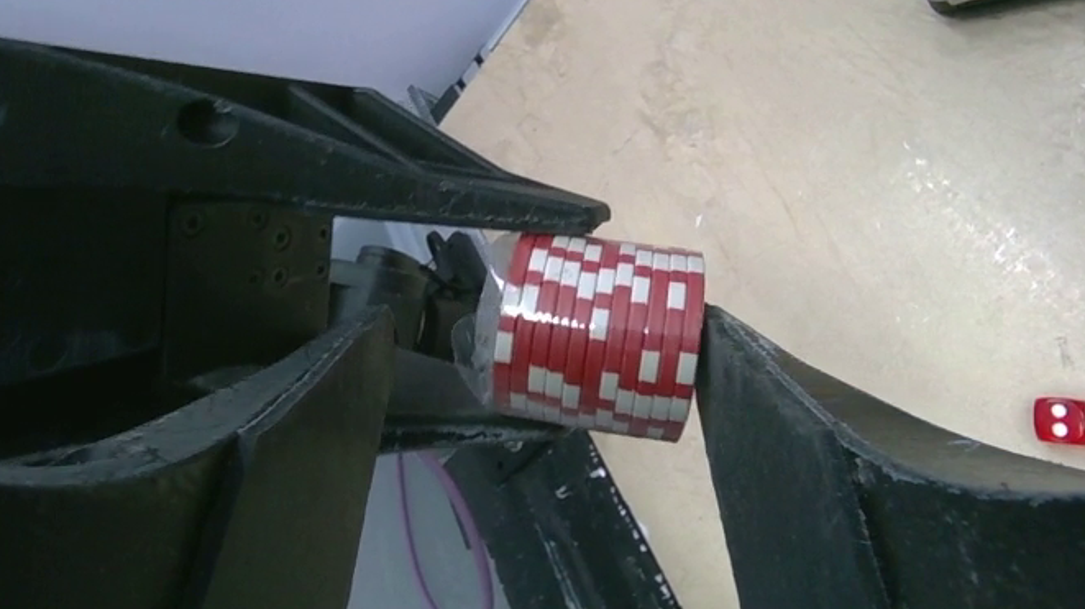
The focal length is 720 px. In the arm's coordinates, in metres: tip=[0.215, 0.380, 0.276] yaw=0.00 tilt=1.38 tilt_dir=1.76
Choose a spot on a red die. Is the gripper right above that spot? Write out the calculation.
Red die: at (1059, 412)
Spot straight below the gripper: (534, 360)
Offset right in the image: about 0.055 m
Offset up in the image: about 0.021 m (measured parallel to the ground, though from here the point appears below the landing spot)
Image right, in the arm's axes = (cos(yaw), sin(yaw)) = (cos(0.00), sin(0.00)) = (1.000, 0.000)
Image up, in the arm's axes = (-sin(yaw), cos(yaw)) = (0.000, 1.000)
Move = offset right * image right + offset up * image up = 0.055 * (1.000, 0.000) + 0.021 * (0.000, 1.000) = (0.055, 0.021) m
New position = tip + move = (0.215, 0.380) + (0.055, 0.021) = (0.270, 0.401) m
Distance to move = sqrt(0.055^2 + 0.021^2) = 0.059 m
Lined up (within 0.02 m)? 0.059 >= 0.02, so no
